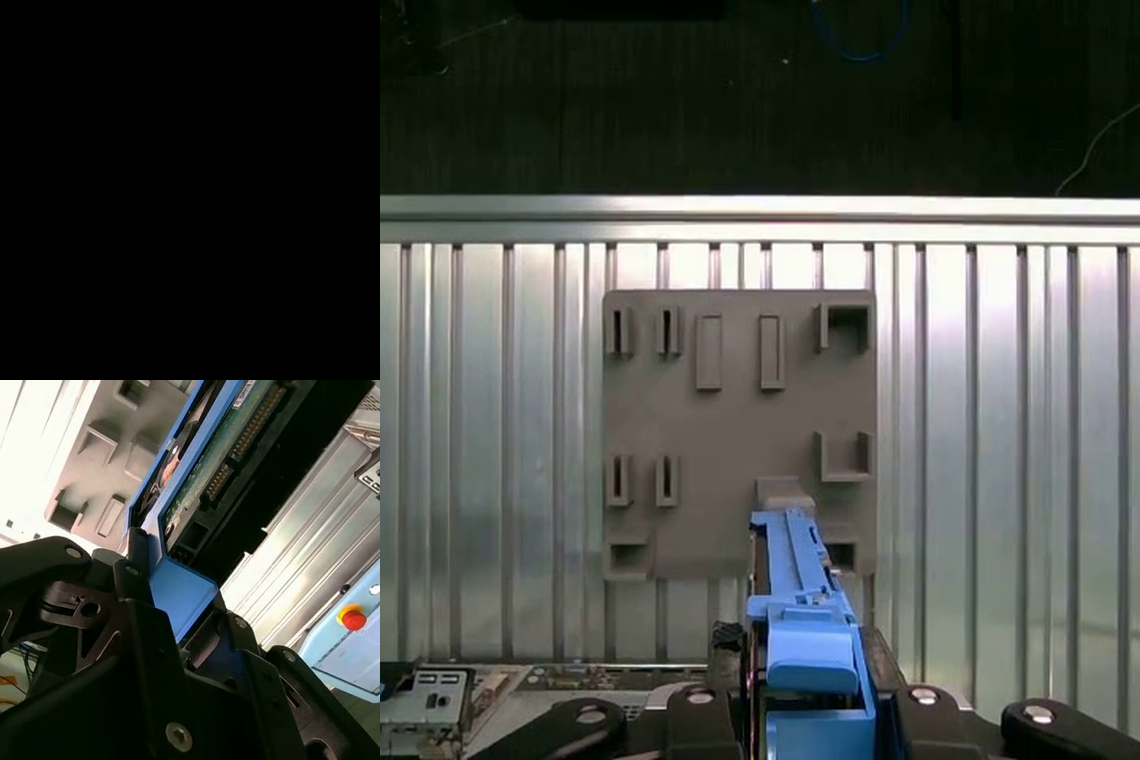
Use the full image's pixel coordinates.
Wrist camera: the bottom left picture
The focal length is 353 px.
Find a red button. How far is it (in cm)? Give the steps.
Pixel: (352, 619)
Endpoints: (344, 606), (358, 630)
Span in pixels = sqrt((358 - 344)**2 + (630 - 606)**2) = 28 px
True span ~ 3.8 cm
Distance = focal length * true span / span in pixels = 353 * 3.8 / 28 = 47.9 cm
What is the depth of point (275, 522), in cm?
48.2
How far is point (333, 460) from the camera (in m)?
0.440
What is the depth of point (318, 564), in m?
0.514
